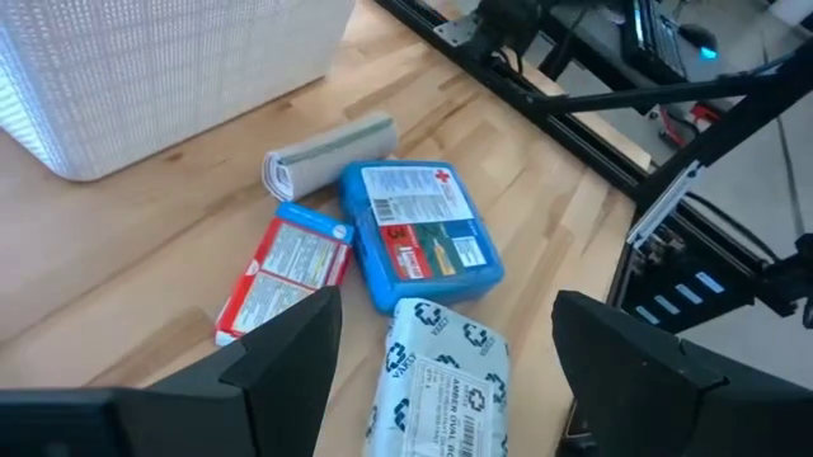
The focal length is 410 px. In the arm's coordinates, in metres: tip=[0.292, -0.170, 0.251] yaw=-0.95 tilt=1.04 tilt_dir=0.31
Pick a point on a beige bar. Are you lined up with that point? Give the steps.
Beige bar: at (327, 155)
Where the gripper would land if lowered vertically: (259, 442)
Offset right in the picture ≈ 0.004 m
Offset up in the picture ≈ 0.252 m
Picture right, in the arm's axes = (cos(yaw), sin(yaw)) = (cos(-0.95), sin(-0.95)) = (0.582, -0.813)
Picture up, in the arm's axes = (-sin(yaw), cos(yaw)) = (0.813, 0.582)
Move = offset right * picture right + offset up * picture up = 0.004 * (0.582, -0.813) + 0.252 * (0.813, 0.582) = (0.207, 0.143) m
Goal = tip + move = (0.292, -0.170) + (0.207, 0.143) = (0.499, -0.027) m
Length of the move = sqrt(0.207^2 + 0.143^2) = 0.252 m
Lined up (within 0.02 m)? 0.252 >= 0.02, so no
